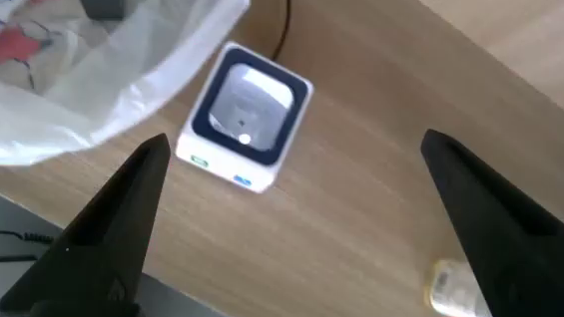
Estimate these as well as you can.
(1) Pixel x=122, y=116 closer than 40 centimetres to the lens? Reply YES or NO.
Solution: YES
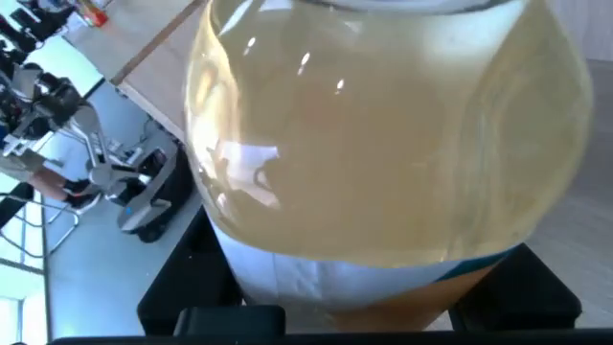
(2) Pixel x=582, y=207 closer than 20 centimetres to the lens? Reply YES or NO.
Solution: NO
